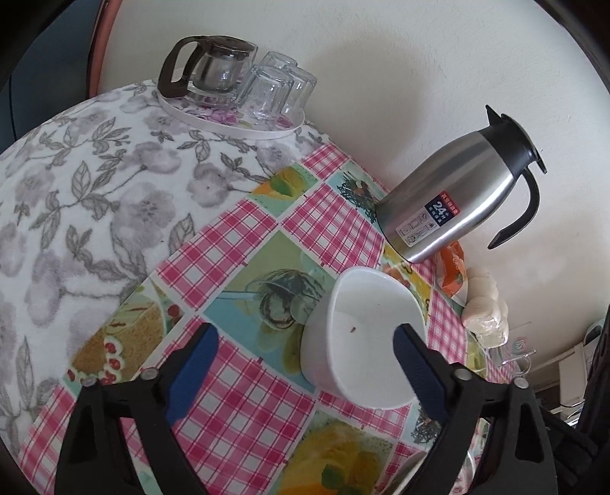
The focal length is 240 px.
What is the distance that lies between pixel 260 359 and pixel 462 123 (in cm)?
47.7

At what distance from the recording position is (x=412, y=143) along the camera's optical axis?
1.212 feet

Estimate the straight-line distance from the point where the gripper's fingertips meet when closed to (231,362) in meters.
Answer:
0.073

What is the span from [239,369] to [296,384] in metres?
0.050

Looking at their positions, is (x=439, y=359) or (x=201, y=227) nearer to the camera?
(x=439, y=359)

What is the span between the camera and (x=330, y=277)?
24.5cm

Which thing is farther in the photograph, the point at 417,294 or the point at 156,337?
the point at 417,294

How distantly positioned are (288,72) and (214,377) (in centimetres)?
40.2

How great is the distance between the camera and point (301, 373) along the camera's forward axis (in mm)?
181

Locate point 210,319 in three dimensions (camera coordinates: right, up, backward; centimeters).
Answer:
(-7.2, -4.4, -16.6)

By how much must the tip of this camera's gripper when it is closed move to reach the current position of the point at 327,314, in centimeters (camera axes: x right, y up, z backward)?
(1.5, 0.1, -1.6)

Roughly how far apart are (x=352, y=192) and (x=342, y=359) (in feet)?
0.817

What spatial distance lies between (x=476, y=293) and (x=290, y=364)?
371 millimetres

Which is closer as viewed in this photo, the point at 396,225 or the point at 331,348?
the point at 331,348

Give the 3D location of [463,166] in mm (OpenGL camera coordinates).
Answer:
(202, 121, -229)

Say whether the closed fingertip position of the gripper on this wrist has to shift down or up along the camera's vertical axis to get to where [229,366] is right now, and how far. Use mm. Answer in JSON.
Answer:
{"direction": "down", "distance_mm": 43}

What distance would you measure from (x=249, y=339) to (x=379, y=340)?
126mm

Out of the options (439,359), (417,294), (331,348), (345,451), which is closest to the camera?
(439,359)

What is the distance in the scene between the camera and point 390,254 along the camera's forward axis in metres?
0.323

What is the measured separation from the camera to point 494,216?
36.5 centimetres

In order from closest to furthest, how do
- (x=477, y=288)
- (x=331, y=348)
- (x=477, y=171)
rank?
(x=331, y=348)
(x=477, y=171)
(x=477, y=288)

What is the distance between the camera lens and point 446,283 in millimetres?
332

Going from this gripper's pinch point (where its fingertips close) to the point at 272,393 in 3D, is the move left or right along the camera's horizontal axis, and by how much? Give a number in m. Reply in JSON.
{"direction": "left", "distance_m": 0.025}

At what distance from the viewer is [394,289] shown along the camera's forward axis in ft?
0.645

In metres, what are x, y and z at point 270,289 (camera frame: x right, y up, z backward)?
(-0.030, -0.024, -0.205)

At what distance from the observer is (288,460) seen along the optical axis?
136 mm

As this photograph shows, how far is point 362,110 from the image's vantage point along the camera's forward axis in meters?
0.370
